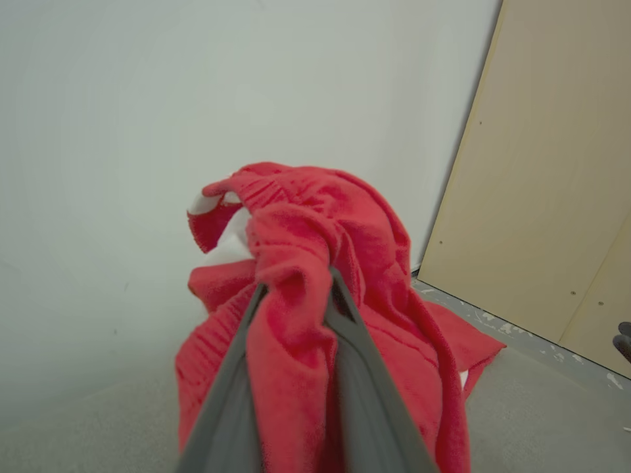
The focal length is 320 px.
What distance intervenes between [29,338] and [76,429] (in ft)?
0.812

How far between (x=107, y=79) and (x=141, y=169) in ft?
0.433

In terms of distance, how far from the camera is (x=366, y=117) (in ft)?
2.541

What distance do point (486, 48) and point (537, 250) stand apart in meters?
0.633

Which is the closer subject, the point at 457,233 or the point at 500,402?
the point at 500,402

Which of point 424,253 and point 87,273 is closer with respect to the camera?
point 87,273

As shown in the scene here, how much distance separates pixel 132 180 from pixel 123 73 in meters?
0.154

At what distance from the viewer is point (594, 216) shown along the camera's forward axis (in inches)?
34.69

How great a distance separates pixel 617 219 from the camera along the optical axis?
2.797 feet

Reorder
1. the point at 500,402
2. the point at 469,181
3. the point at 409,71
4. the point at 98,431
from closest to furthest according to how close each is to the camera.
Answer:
the point at 98,431 < the point at 500,402 < the point at 409,71 < the point at 469,181

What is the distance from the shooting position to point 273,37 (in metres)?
0.552

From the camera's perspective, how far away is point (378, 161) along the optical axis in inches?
33.74

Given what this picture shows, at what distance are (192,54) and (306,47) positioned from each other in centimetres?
22.7

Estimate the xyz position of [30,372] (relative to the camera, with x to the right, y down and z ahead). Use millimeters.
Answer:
(-459, 222, 480)

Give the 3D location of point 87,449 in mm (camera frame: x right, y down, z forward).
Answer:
(-222, 209, 296)

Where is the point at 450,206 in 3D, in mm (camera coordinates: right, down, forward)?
(450, -100, 1120)

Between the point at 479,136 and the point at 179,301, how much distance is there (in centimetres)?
97.5

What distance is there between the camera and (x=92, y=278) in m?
0.493

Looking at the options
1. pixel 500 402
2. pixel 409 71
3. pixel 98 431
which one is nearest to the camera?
pixel 98 431

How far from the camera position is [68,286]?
473 mm

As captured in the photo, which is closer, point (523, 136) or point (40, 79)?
point (40, 79)

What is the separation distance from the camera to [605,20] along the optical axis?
0.772m

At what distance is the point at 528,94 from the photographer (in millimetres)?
926
